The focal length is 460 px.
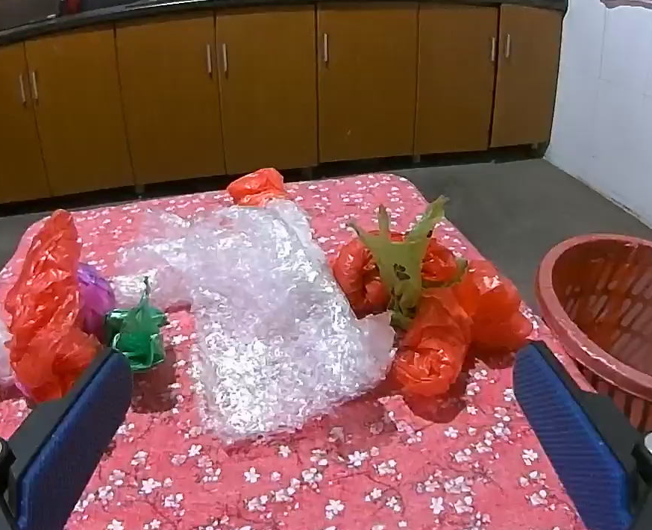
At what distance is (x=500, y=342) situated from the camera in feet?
1.17

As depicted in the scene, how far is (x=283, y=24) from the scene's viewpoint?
4.997ft

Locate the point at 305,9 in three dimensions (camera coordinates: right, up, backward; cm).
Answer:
(-7.6, 93.7, -150.8)

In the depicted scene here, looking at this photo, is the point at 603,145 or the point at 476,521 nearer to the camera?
the point at 476,521

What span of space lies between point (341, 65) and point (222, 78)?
459 mm

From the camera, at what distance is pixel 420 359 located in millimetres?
321

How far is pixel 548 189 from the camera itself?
177.7 centimetres

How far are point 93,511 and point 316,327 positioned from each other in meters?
0.19

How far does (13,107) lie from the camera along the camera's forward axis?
4.691 ft

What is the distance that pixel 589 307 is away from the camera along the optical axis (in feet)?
1.74

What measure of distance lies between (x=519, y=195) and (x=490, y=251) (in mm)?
478

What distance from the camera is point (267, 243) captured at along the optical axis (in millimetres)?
333

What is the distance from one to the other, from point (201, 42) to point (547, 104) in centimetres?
157.5

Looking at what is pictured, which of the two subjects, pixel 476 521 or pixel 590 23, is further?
pixel 590 23

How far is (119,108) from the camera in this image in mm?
1554

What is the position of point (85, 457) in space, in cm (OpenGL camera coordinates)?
(-5.1, -4.3, -8.3)

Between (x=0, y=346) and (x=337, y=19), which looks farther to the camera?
(x=337, y=19)
